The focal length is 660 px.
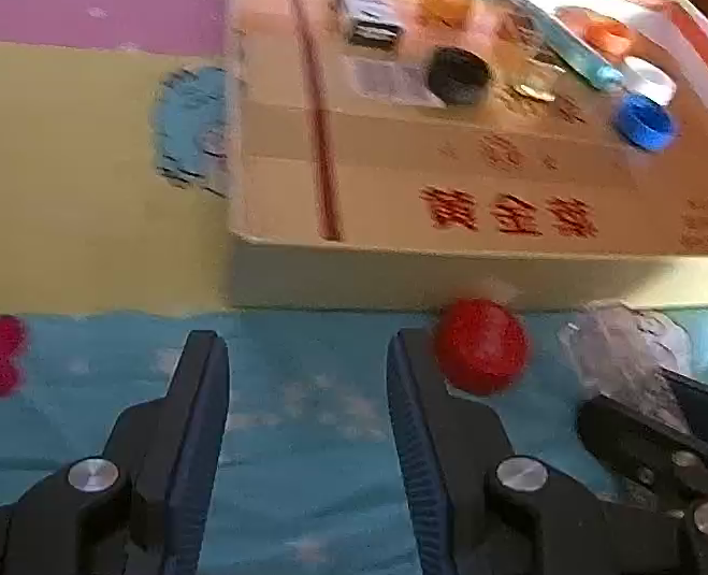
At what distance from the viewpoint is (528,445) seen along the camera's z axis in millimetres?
196

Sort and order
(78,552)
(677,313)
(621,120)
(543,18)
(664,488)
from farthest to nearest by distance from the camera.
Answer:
(543,18)
(621,120)
(677,313)
(664,488)
(78,552)

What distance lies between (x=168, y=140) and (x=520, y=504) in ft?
0.632

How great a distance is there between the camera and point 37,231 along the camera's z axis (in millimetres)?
190

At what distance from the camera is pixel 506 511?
0.080m

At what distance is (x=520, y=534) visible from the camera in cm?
7.9

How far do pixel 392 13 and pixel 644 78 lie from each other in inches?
5.75

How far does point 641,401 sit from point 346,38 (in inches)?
7.90

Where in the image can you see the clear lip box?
[616,353]

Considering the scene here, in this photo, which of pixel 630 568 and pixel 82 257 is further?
pixel 82 257

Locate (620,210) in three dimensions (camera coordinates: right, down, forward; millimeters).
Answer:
(116, -30, 270)

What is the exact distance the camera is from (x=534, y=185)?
0.863 ft

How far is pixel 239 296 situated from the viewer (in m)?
0.193

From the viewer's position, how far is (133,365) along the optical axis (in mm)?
176

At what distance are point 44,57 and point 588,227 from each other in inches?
9.23

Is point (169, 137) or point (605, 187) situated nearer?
point (169, 137)

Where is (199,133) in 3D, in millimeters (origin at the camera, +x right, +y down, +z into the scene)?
(-58, -57, 237)

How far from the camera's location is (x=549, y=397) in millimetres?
208

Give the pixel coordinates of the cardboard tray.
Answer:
[514, 272]
